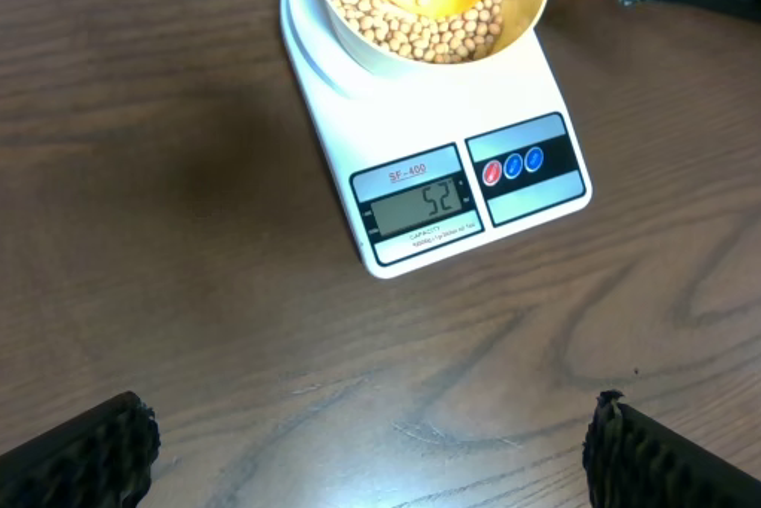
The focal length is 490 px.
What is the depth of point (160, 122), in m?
0.28
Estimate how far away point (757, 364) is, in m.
0.32
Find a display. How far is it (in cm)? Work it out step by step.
Position in the image: (428, 203)
Opposite edges: (376, 219), (457, 194)
Apparent span = √((457 − 376)² + (219 − 194)²) = 85 px
Actual span ≈ 5.1 cm
Depth = focal length × actual span ÷ apparent span = 490 × 5.1 ÷ 85 = 29.4 cm
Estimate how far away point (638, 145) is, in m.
0.33
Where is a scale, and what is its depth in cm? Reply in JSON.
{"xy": [457, 166], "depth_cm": 28.2}
